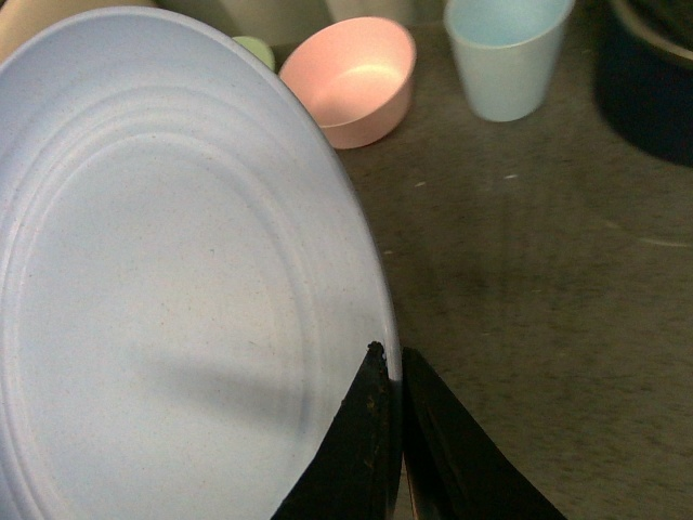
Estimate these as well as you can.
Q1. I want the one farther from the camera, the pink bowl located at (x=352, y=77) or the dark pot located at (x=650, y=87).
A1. the pink bowl

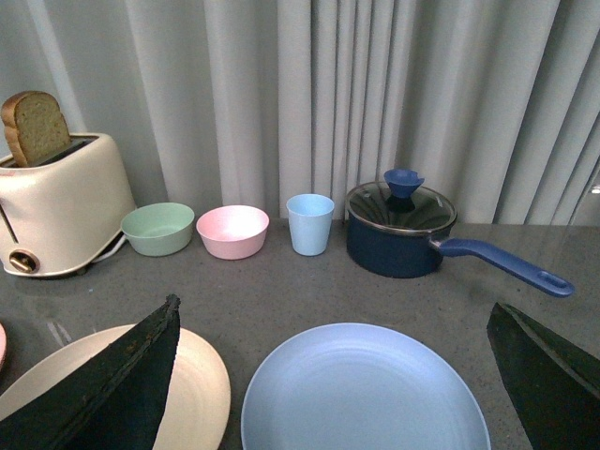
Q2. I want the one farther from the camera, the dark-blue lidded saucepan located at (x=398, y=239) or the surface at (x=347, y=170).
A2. the surface at (x=347, y=170)

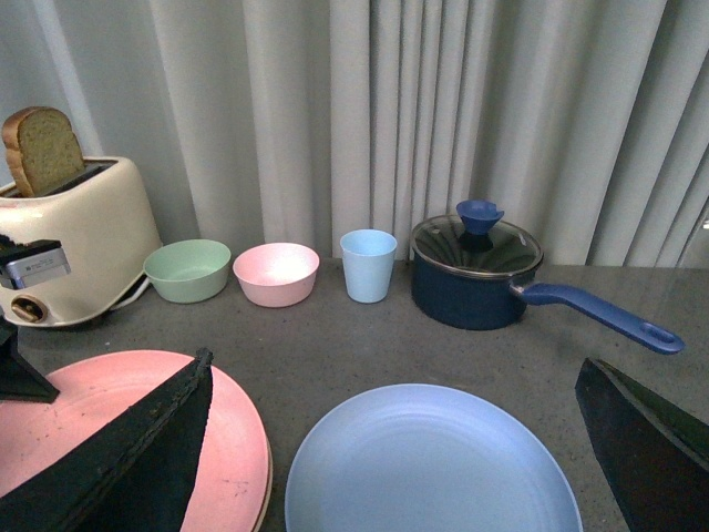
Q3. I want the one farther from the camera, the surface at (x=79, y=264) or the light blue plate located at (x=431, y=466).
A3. the surface at (x=79, y=264)

